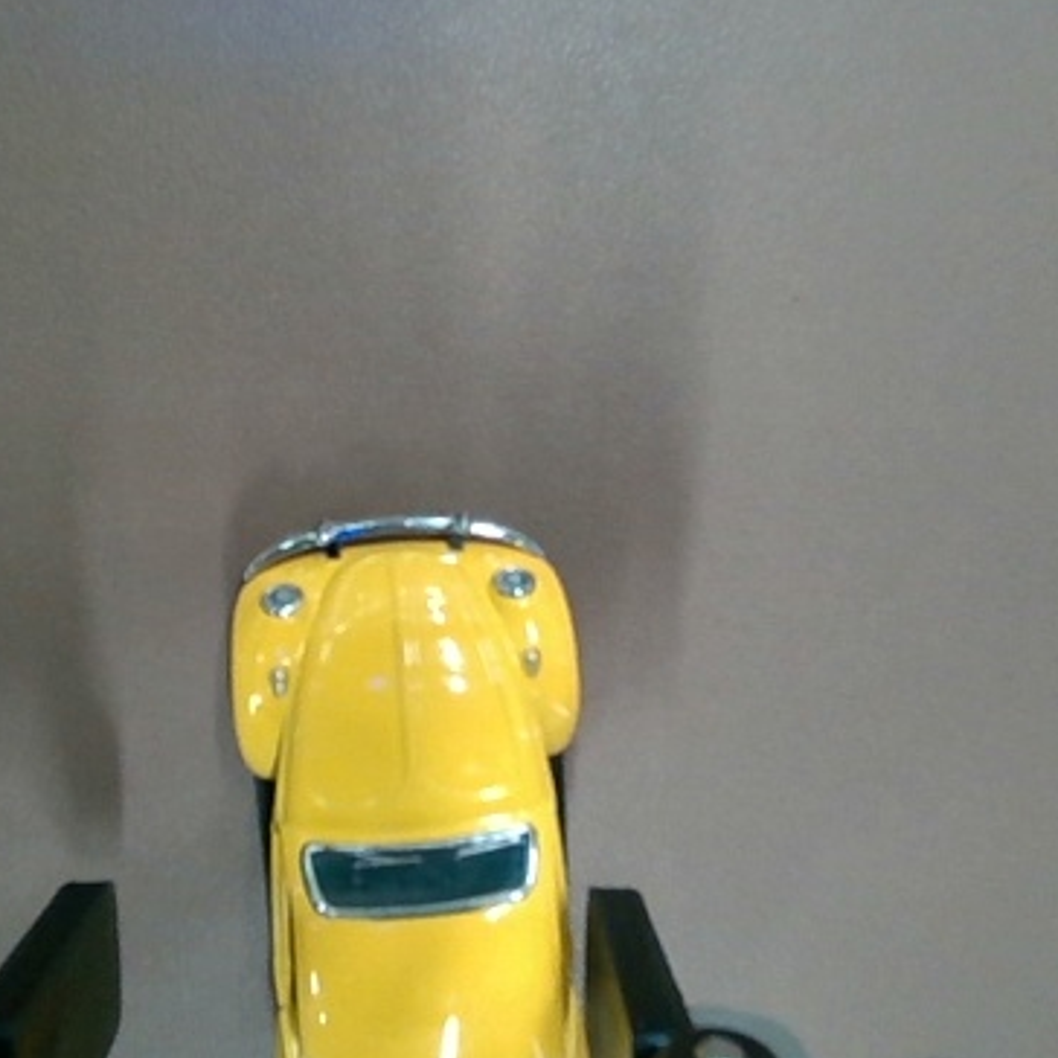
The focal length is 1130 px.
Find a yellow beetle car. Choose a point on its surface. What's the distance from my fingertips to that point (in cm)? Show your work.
Where the fingertips would meet: at (360, 937), depth ≈ 16.4 cm
Yellow beetle car: at (405, 646), depth ≈ 13.9 cm
Ahead = object depth − fingertip depth = 13.9 − 16.4 = -2.5 cm
Right of the fingertips ≈ 0.7 cm
Down from the fingertips ≈ -4.5 cm
Straight-line distance = √(ahead² + right² + down²) = √((-2.5)² + 0.7² + (-4.5)²) = 5.2 cm
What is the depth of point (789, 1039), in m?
0.168
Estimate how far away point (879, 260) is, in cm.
15.8
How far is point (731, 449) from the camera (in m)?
0.161
